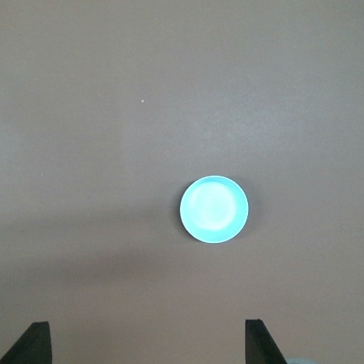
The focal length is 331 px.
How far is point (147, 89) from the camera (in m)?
0.596
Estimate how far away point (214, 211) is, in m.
0.612
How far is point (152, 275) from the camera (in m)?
0.643
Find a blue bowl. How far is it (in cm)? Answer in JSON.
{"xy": [213, 209], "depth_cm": 61.2}
